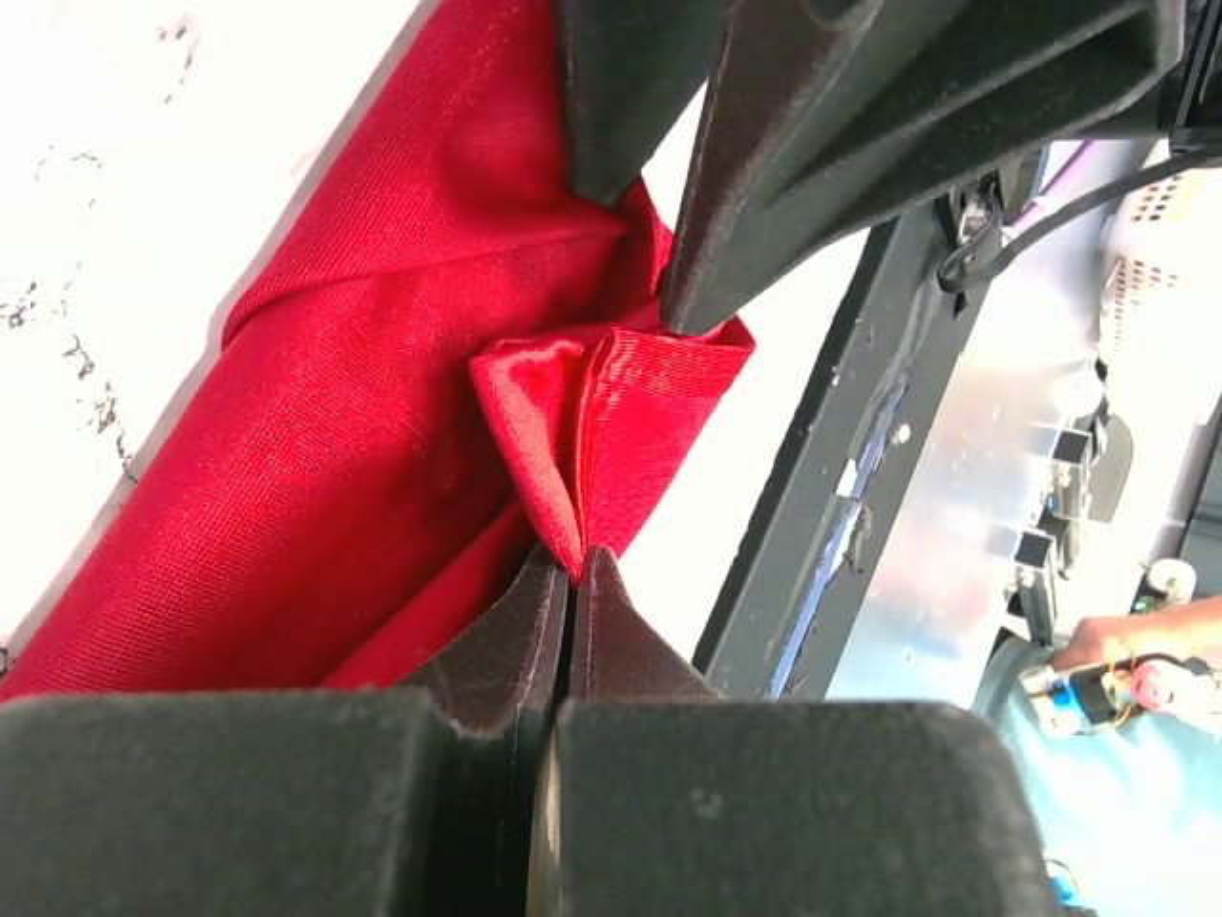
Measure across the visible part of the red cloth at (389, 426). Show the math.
Physical size ≈ 6.4 cm
Edges: (230, 319), (582, 556)
Apparent size = √((582 - 230)² + (556 - 319)²) = 424 px
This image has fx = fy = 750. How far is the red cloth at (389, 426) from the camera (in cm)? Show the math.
Distance from the camera = focal length × physical size / apparent size = 750 × 6.4 / 424 = 11.3 cm
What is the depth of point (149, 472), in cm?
10.2
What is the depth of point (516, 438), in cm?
12.0
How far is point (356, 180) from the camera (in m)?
0.110
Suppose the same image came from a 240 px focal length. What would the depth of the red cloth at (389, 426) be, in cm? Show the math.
Distance from the camera = focal length × physical size / apparent size = 240 × 6.4 / 424 = 3.6 cm
